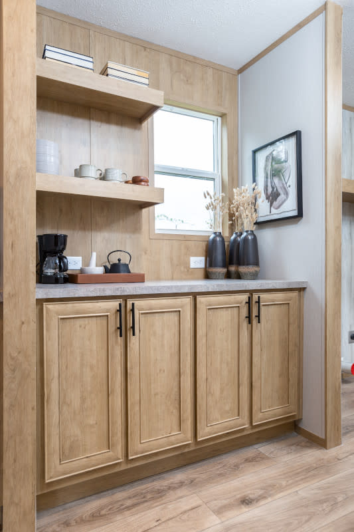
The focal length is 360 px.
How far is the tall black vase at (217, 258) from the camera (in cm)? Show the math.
Edge pixels: (216, 231), (216, 279)
True span ≈ 34.8 cm
Apparent span = 279 − 231 = 48 px
Distance = focal length × true span ÷ apparent span = 360 × 34.8 ÷ 48 = 261.0 cm
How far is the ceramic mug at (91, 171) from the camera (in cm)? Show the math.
Edge pixels: (78, 170), (102, 173)
True span ≈ 13.6 cm
Apparent span = √((102 − 78)² + (173 − 170)²) = 24 px
Distance = focal length × true span ÷ apparent span = 360 × 13.6 ÷ 24 = 204.0 cm
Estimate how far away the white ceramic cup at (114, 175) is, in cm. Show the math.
Edge pixels: (103, 173), (127, 175)
True span ≈ 14.3 cm
Apparent span = √((127 − 103)² + (175 − 173)²) = 24 px
Distance = focal length × true span ÷ apparent span = 360 × 14.3 ÷ 24 = 214.5 cm
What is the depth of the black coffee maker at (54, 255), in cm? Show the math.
Edge pixels: (52, 233), (52, 283)
True span ≈ 27.6 cm
Apparent span = 283 − 233 = 50 px
Distance = focal length × true span ÷ apparent span = 360 × 27.6 ÷ 50 = 198.7 cm
